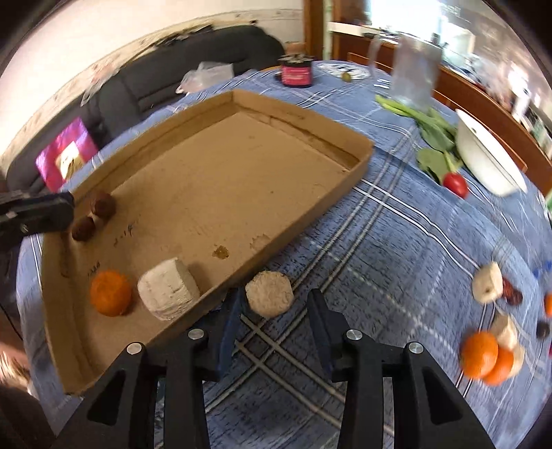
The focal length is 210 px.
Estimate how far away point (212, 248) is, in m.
0.149
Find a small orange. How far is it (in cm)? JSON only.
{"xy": [111, 293], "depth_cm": 10.9}
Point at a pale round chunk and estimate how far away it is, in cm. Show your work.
Pixel: (269, 293)
Edge pixels: (259, 272), (279, 314)
Size in the image = √((279 - 259)² + (314 - 272)²) = 47 px
Physical size ≈ 2.6 cm
Distance = focal length · physical size / size in the image = 210 · 2.6 / 47 = 11.6 cm
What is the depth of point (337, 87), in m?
0.307
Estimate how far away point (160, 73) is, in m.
0.681
